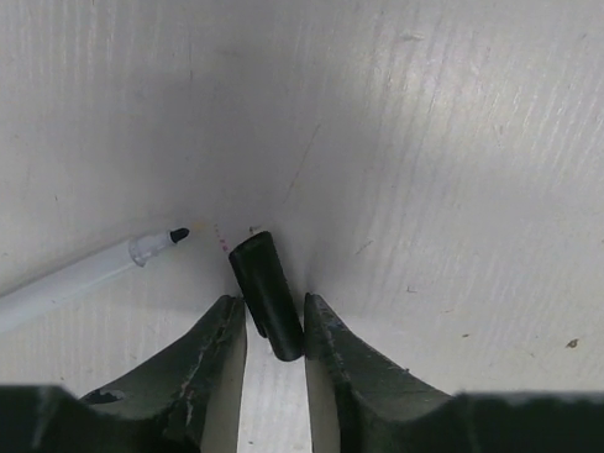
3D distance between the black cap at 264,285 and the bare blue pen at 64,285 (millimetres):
60
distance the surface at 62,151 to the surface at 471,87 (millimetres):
109
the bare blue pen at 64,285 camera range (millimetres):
139
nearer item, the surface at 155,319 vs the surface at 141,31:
surface at 141,31
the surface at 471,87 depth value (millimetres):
126
